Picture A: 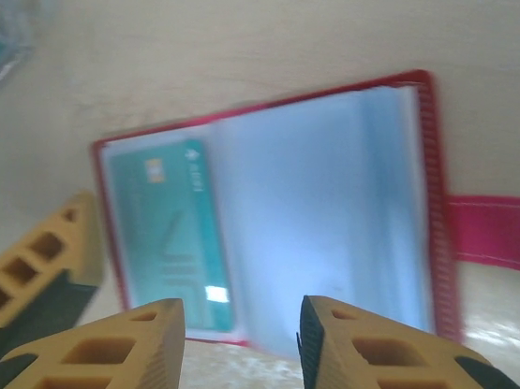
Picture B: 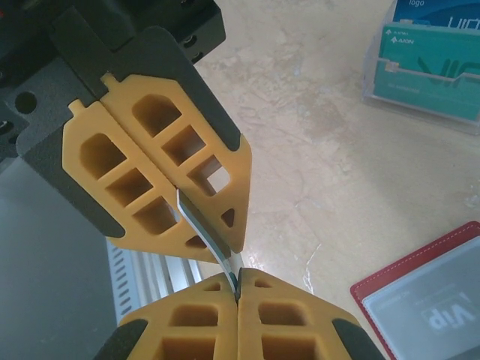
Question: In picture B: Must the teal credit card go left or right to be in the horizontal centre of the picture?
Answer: left

